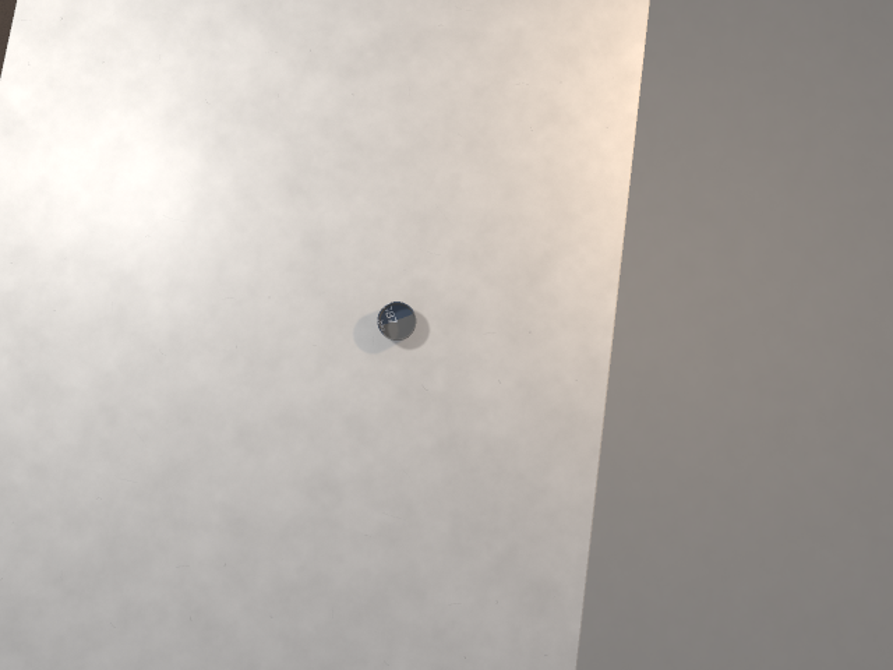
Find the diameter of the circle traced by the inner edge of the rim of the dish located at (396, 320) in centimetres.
4.8

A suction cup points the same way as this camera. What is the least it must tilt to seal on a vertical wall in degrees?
82

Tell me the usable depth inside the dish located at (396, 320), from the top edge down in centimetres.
1.3

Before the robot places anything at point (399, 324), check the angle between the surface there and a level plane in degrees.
0

